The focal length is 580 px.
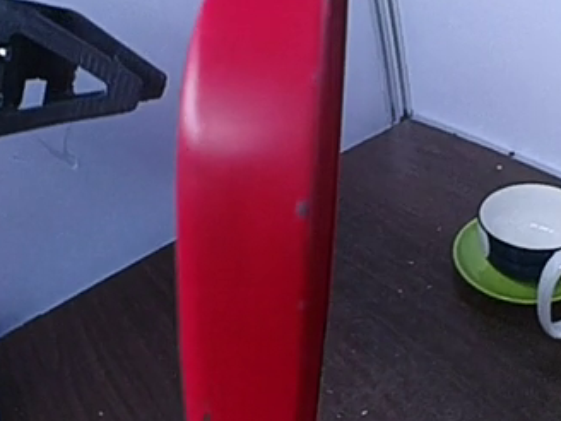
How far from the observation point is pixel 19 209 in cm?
66.3

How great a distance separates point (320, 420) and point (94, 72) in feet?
1.109

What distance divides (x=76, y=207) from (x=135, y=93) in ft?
1.638

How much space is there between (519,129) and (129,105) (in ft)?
2.115

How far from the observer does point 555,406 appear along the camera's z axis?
417mm

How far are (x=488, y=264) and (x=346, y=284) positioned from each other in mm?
148

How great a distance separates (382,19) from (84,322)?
2.020 ft

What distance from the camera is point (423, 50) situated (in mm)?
845

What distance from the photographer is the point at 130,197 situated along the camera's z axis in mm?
748

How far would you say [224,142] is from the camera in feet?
0.156

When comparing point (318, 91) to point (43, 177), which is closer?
point (318, 91)

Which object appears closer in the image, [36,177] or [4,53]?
[4,53]

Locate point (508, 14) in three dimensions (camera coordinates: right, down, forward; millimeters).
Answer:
(294, -257, 685)

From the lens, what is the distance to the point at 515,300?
502 mm

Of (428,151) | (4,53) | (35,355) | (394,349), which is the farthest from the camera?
(428,151)

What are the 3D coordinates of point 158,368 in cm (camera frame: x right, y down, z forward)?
(-11.9, 15.4, 54.4)

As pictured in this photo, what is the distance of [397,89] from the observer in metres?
0.920

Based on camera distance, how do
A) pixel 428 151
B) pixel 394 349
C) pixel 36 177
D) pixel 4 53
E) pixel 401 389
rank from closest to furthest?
1. pixel 4 53
2. pixel 401 389
3. pixel 394 349
4. pixel 36 177
5. pixel 428 151

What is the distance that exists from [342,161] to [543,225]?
1.064ft

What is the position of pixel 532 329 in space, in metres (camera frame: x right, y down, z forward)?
(0.233, 0.103, 0.491)

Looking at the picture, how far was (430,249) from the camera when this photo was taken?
617 millimetres

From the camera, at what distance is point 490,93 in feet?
2.532

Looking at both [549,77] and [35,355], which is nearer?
[35,355]
